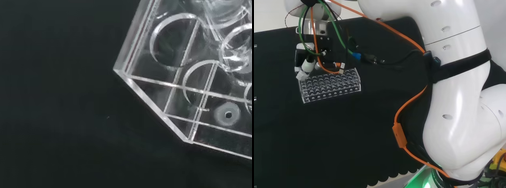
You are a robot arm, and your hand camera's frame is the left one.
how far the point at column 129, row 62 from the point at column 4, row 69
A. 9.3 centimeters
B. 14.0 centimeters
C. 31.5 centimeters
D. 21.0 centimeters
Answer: B. 14.0 centimeters
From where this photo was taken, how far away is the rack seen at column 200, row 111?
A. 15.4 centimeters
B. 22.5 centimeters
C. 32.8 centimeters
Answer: B. 22.5 centimeters
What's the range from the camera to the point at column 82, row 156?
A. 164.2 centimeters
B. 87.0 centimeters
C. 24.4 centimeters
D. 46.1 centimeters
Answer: C. 24.4 centimeters
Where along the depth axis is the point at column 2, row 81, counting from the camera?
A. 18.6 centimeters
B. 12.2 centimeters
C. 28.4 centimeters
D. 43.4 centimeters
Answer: C. 28.4 centimeters
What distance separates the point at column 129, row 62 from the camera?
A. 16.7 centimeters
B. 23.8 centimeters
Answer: A. 16.7 centimeters
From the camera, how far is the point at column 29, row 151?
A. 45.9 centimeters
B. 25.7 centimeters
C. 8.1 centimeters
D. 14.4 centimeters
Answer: B. 25.7 centimeters
